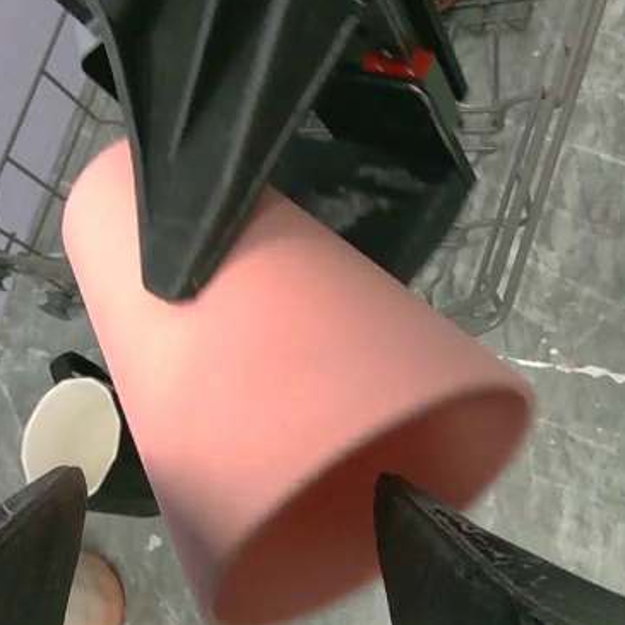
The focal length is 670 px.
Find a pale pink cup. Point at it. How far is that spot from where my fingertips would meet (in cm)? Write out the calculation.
Where the fingertips would meet: at (240, 490), depth: about 14.9 cm
Pale pink cup: at (307, 379), depth: about 12.6 cm
Ahead = object depth - fingertip depth = 12.6 - 14.9 = -2.3 cm
Right of the fingertips: about 1.2 cm
Down from the fingertips: about -2.4 cm
Distance = sqrt(ahead^2 + right^2 + down^2) = sqrt((-2.3)^2 + 1.2^2 + (-2.4)^2) = 3.5 cm
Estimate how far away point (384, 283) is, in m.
0.15
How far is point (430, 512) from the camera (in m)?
0.13
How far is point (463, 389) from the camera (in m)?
0.12
